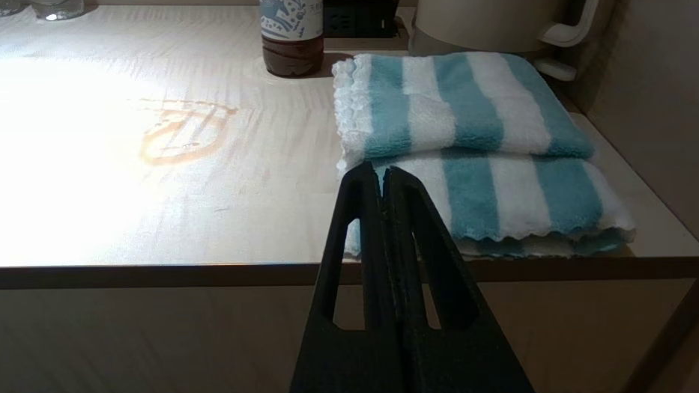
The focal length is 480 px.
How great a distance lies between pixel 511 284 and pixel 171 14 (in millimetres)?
587

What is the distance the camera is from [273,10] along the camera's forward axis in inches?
18.41

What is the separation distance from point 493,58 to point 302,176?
0.615 ft

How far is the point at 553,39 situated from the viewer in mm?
426

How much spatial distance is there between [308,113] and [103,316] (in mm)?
240

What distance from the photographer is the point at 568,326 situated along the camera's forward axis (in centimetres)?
34.0

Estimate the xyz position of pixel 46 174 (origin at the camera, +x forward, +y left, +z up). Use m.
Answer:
(0.360, 0.229, 0.016)

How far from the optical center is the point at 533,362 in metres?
0.37

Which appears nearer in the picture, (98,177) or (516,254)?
(516,254)

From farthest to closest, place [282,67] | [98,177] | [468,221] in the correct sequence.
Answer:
[282,67] > [98,177] > [468,221]

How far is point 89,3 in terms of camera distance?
68.5cm

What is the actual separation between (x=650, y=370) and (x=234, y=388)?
0.33 m

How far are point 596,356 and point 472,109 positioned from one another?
0.698 ft

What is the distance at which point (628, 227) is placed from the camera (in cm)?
29.3

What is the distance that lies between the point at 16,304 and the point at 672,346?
1.501 ft

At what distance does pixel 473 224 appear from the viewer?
294 mm

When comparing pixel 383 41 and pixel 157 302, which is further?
pixel 383 41

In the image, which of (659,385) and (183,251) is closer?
(183,251)

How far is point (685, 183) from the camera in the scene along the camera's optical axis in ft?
1.08

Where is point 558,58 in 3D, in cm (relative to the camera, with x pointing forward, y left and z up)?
(45.3, -19.5, 12.9)

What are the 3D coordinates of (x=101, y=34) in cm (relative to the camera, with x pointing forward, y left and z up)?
(60.2, 31.2, 20.3)

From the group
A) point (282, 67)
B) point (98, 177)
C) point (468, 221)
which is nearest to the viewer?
point (468, 221)

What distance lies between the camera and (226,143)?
403 millimetres
